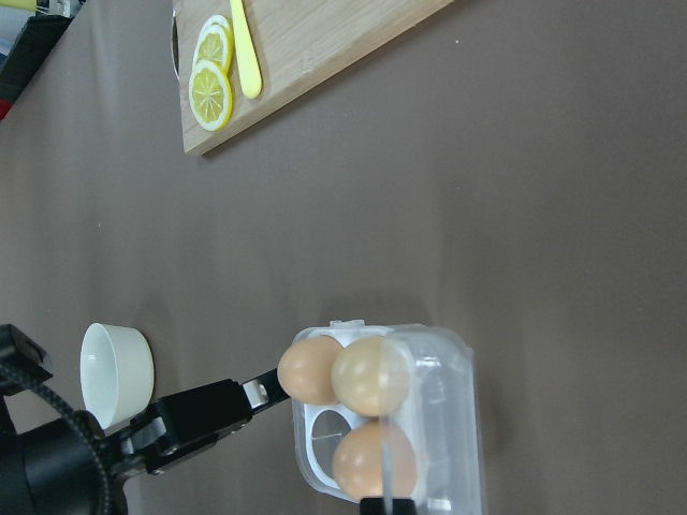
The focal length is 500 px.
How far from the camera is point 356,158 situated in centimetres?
34.0

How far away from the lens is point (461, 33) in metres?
0.282

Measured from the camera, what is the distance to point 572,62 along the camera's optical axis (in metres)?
0.239

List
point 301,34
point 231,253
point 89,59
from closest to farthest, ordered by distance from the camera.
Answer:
1. point 301,34
2. point 231,253
3. point 89,59

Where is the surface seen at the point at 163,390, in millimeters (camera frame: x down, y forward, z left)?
(148, 548, 200)

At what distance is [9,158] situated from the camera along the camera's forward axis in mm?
1105

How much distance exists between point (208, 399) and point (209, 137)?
0.819 feet

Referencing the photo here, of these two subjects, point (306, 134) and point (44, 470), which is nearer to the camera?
point (44, 470)

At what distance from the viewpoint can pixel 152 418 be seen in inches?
10.79

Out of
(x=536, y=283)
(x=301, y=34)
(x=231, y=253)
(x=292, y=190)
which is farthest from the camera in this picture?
(x=231, y=253)

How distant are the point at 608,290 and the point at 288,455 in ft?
0.894

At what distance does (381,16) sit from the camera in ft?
0.993

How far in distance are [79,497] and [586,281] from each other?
0.943 feet

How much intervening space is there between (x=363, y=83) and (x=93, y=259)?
1.765 feet

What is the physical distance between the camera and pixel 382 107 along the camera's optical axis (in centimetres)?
32.4

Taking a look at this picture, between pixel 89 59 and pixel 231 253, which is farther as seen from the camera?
pixel 89 59

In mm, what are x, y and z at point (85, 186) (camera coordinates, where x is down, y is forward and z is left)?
(-104, 734, 384)

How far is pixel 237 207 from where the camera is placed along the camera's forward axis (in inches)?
17.48

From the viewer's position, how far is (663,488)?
0.211 metres

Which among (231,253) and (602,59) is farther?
(231,253)

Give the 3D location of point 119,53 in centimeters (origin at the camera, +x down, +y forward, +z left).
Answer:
(-26.3, 64.1, 29.1)

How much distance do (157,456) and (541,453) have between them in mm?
207

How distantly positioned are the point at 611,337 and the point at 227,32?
36.4cm
